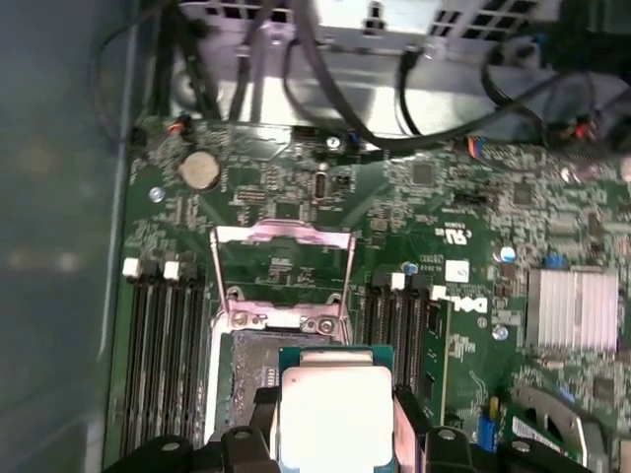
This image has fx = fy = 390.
### Let me know the depth of point x=482, y=288. Roughly is fine.
22 centimetres

### How far would I have to move to get from point x=123, y=65 to point x=482, y=288 in a straight line? Roughly is fine.
23 centimetres

### Let me know the depth of point x=292, y=240. Roughly is fine.
22 centimetres

